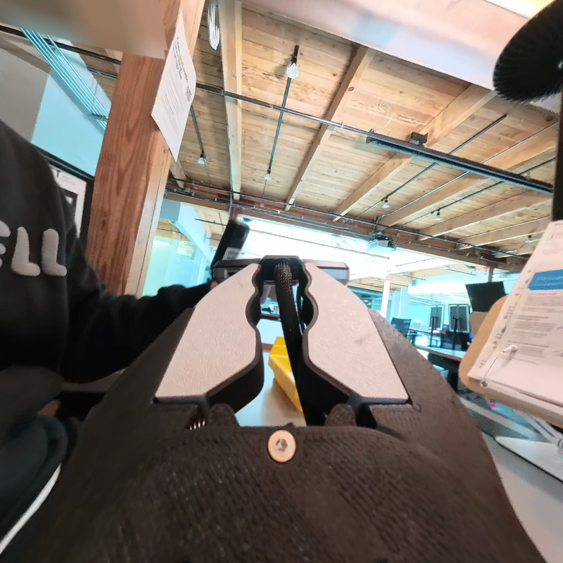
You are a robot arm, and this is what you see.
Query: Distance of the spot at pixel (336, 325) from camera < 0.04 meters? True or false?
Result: False
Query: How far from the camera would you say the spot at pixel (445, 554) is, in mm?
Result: 37 millimeters
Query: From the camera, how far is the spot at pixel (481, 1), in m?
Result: 1.434 meters
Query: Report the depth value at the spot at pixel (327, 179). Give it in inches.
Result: 182.4 inches
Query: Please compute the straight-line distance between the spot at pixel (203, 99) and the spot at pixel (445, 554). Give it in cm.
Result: 414.5 centimeters
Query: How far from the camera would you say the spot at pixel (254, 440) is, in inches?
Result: 2.0 inches
